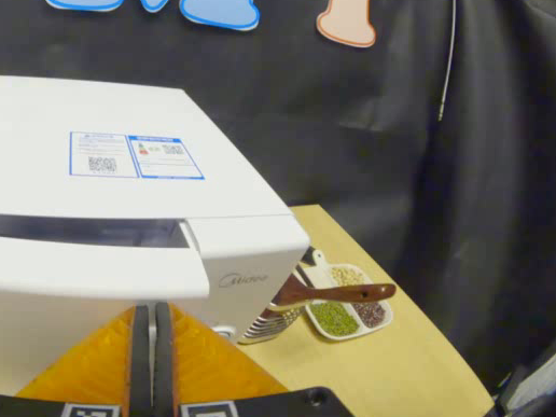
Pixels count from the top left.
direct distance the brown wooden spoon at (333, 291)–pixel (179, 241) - 22.6 centimeters
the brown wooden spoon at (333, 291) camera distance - 35.5 centimeters
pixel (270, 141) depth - 66.3 centimeters
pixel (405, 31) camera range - 71.6 centimeters
